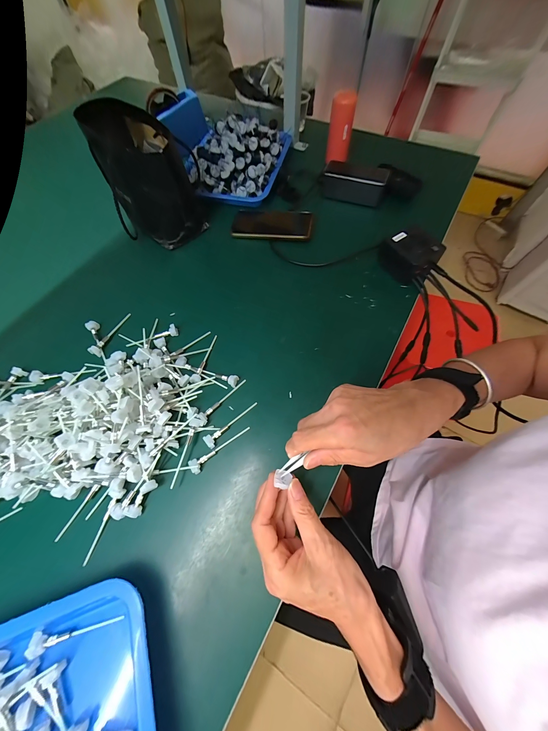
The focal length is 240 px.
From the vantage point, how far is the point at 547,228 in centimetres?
128.9

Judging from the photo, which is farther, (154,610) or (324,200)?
(324,200)

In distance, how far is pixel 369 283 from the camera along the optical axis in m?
0.442

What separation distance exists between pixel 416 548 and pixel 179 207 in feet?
2.032

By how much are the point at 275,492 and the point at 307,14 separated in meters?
2.465

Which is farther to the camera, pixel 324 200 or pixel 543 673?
pixel 324 200

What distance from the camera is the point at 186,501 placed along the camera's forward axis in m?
0.304

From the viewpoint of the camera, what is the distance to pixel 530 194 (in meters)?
1.672

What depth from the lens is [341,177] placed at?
0.505m

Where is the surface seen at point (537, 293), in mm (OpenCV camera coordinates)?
(1364, -373, 1249)

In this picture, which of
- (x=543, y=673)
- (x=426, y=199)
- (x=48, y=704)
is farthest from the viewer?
(x=426, y=199)

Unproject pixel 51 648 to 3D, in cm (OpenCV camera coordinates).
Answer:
(-23.1, 29.4, 25.0)

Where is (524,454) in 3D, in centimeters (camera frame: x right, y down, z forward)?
(21.6, 7.6, 20.8)

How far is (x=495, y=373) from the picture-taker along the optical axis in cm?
27.8

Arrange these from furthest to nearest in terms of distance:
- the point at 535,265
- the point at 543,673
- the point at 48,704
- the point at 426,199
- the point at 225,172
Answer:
1. the point at 535,265
2. the point at 426,199
3. the point at 225,172
4. the point at 48,704
5. the point at 543,673

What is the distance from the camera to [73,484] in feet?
0.972

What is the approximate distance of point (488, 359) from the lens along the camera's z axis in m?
0.286

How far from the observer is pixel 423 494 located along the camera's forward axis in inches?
12.38

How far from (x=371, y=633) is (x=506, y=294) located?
1789 mm

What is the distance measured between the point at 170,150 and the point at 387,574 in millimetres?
629

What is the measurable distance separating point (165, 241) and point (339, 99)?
18.24 inches

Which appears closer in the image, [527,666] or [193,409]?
[527,666]

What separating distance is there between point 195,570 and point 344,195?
70.5cm
